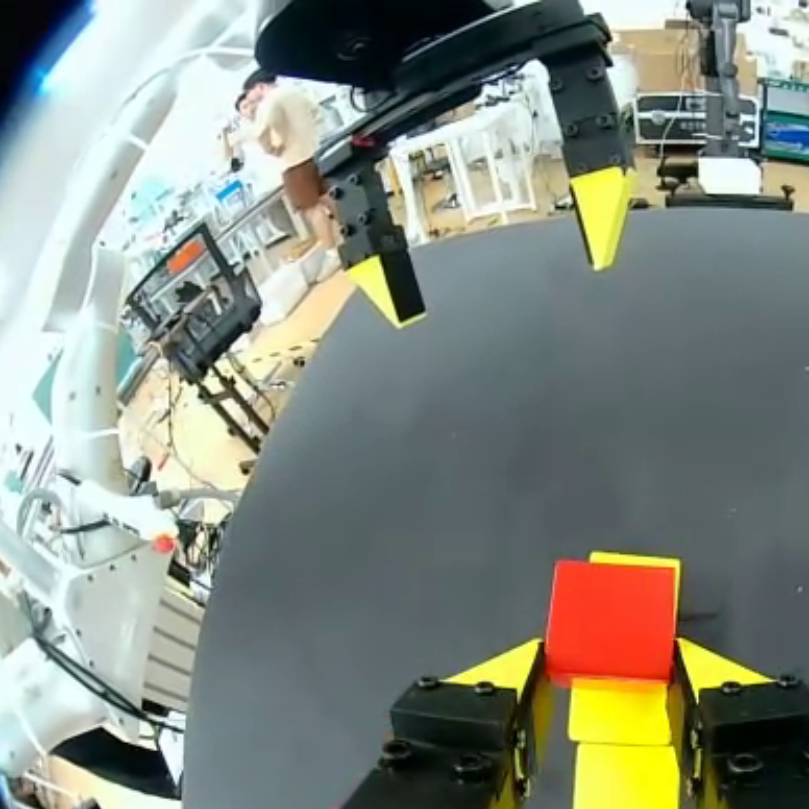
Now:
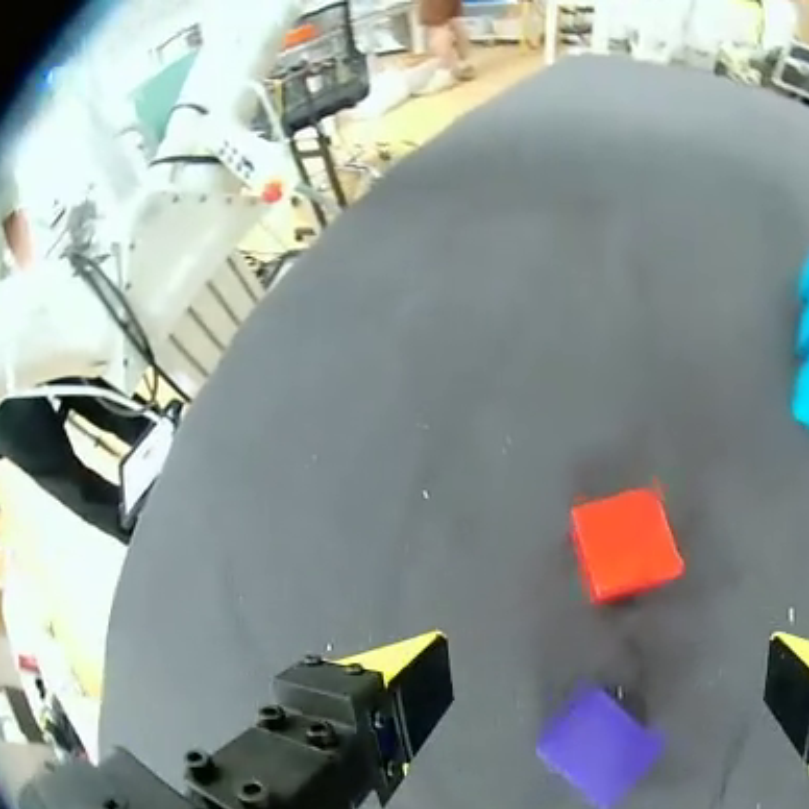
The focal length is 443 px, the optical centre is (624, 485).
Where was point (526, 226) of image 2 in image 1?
[322, 638]
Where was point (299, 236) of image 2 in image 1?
[244, 469]
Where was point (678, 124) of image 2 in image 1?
[452, 360]
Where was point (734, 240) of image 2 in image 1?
[508, 579]
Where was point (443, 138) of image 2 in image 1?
[251, 488]
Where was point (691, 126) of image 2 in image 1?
[466, 355]
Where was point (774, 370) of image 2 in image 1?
[569, 770]
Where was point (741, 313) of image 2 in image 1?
hidden
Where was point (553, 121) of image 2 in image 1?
[332, 427]
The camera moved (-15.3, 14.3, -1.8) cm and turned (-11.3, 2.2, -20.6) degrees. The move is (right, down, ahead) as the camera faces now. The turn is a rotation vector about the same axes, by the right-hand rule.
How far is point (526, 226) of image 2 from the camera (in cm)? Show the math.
Same point in image 1: (322, 638)
Lens distortion: too large to triangulate
Depth by eye ≈ 23.9 cm
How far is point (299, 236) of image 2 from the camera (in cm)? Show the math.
Same point in image 1: (244, 469)
Lens distortion: too large to triangulate
Depth by eye ≈ 117.8 cm
